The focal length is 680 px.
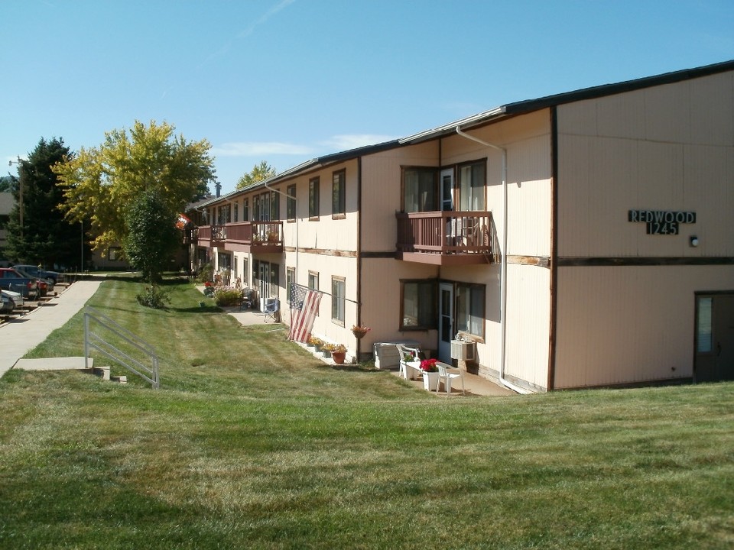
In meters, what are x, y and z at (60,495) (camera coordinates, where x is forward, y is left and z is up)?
(5.54, 2.51, -1.81)

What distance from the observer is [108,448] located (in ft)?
22.3

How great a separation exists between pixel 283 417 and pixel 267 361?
9.91 meters

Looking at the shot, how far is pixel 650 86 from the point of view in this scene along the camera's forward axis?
13.8m

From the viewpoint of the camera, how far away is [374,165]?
1795 centimetres

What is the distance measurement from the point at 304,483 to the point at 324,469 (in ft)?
1.35

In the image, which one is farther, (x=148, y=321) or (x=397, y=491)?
(x=148, y=321)

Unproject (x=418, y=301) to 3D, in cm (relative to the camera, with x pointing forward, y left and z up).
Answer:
(1856, -142, -73)

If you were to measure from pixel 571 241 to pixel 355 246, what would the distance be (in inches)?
264

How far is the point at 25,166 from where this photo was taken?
48.5 meters

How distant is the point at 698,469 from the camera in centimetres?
634

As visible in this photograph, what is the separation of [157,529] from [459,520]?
2.27 metres

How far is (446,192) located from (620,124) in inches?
210

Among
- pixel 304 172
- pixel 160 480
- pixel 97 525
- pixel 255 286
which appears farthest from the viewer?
pixel 255 286

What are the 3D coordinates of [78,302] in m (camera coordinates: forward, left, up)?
(28.58, 12.22, -1.15)

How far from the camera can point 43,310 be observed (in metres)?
24.4

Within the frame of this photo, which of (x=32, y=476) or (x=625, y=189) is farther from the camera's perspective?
(x=625, y=189)

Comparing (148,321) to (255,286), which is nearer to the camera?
(148,321)

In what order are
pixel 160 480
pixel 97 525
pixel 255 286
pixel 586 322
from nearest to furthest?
pixel 97 525 < pixel 160 480 < pixel 586 322 < pixel 255 286

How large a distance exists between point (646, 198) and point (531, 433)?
7.79 metres

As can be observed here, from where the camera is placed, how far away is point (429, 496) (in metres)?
5.70

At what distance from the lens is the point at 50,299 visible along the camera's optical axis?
30.1 m

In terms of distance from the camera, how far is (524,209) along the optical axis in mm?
14109
